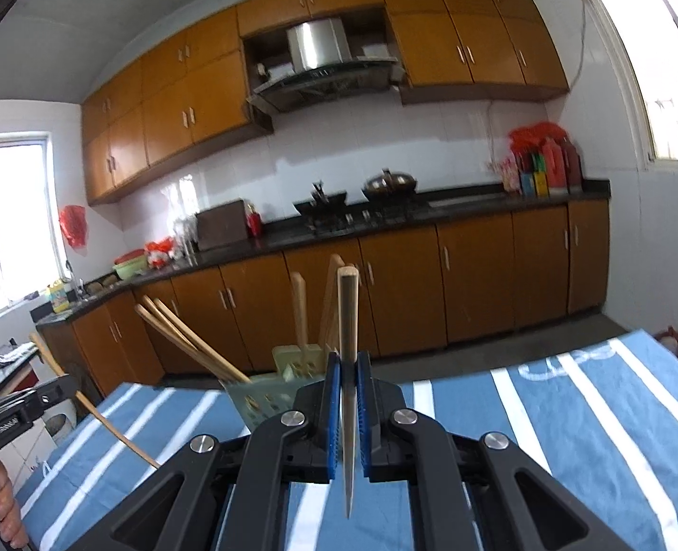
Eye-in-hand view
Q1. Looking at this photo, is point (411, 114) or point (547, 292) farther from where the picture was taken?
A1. point (411, 114)

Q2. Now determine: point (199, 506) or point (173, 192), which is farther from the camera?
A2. point (173, 192)

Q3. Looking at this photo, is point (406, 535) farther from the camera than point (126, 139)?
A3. nope

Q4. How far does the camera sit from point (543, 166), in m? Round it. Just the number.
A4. 1.5

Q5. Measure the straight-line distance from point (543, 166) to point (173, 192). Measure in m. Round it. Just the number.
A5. 2.7

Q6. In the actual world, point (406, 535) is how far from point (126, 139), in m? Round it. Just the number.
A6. 2.5

